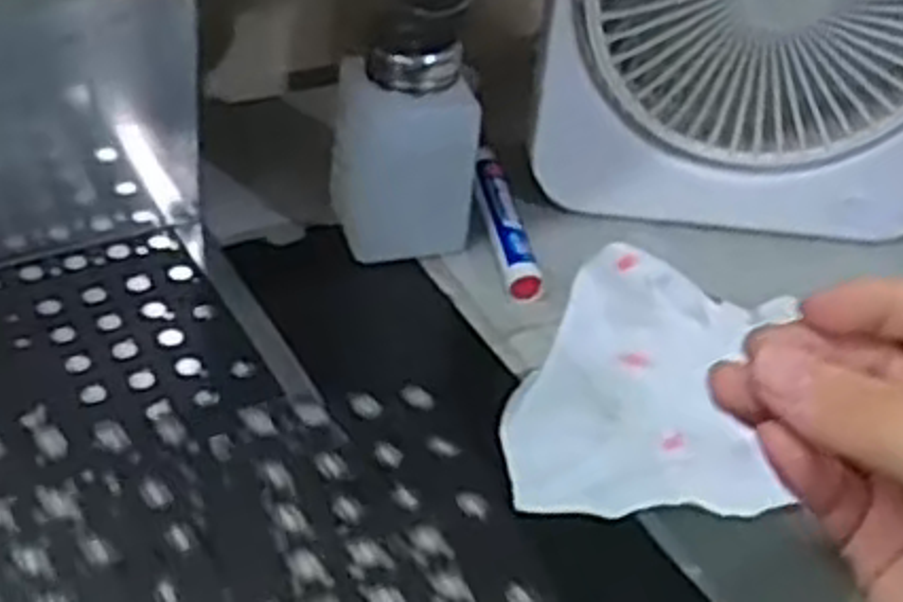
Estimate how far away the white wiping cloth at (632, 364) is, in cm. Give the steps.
Endpoints: (512, 498), (797, 500)
Physical size ~ 10.9 cm
Size in pixels = sqrt((797 - 512)**2 + (500 - 498)**2) = 285 px
Focal length ~ 1200 px
Distance from the camera = focal length * physical size / size in pixels = 1200 * 10.9 / 285 = 45.9 cm
